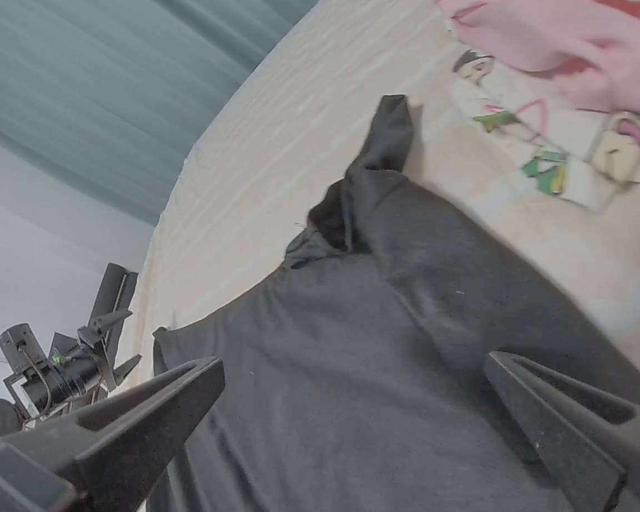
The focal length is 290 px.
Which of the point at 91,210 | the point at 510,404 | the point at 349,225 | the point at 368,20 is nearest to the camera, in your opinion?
the point at 510,404

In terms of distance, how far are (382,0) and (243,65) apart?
1150 millimetres

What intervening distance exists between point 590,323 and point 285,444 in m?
0.190

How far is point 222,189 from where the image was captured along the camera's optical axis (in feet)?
1.751

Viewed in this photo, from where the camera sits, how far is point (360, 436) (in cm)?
14.4

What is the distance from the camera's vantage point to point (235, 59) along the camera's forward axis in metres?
1.204

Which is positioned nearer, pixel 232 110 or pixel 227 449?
pixel 227 449

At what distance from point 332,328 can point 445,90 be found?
192 mm

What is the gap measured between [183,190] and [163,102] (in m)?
0.875

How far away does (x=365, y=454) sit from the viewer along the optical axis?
0.451ft

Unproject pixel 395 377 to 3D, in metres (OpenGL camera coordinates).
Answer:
(0.038, -0.063, -0.141)

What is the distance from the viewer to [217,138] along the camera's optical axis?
2.845 feet

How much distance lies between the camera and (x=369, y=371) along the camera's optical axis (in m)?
0.154

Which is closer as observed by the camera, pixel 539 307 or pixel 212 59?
pixel 539 307

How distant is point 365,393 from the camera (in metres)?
0.151

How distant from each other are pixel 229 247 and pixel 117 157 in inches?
77.46

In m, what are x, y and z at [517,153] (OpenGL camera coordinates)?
(0.101, 0.050, -0.120)

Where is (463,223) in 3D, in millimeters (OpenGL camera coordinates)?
(72, 15, -132)

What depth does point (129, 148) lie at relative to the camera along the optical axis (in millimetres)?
1652

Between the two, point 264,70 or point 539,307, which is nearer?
point 539,307

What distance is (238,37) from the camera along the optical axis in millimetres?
1108

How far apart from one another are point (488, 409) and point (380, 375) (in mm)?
59

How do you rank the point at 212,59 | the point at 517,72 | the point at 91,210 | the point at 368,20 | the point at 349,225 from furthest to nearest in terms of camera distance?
1. the point at 91,210
2. the point at 212,59
3. the point at 368,20
4. the point at 349,225
5. the point at 517,72
